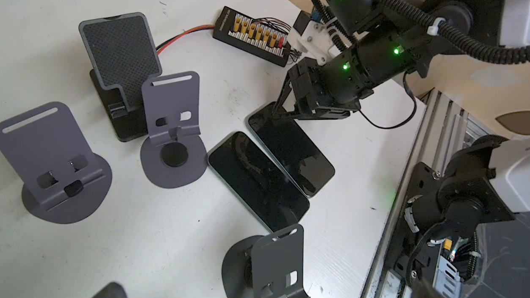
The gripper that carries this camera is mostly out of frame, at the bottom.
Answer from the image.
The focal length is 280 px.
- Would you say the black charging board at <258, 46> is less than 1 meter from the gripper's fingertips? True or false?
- True.
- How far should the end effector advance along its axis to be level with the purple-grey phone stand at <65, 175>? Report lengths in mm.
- 168 millimeters.
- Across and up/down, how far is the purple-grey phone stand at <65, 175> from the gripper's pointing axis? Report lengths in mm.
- 199 millimeters left, 69 millimeters down.
